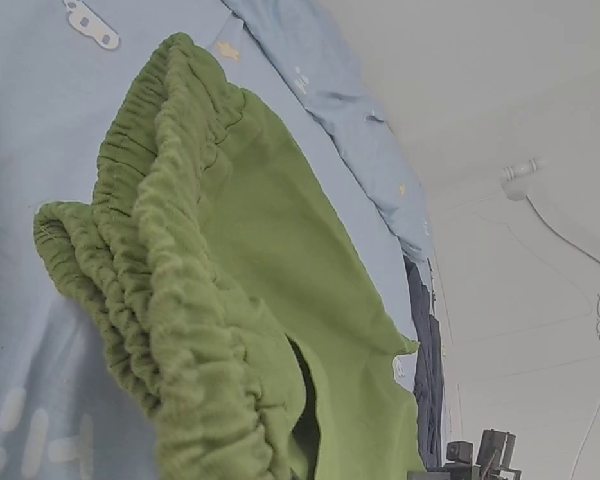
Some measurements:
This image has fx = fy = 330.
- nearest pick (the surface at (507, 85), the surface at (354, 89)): the surface at (354, 89)
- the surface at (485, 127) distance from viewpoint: 154 cm
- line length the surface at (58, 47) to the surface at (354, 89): 58 cm
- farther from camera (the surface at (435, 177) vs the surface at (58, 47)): the surface at (435, 177)
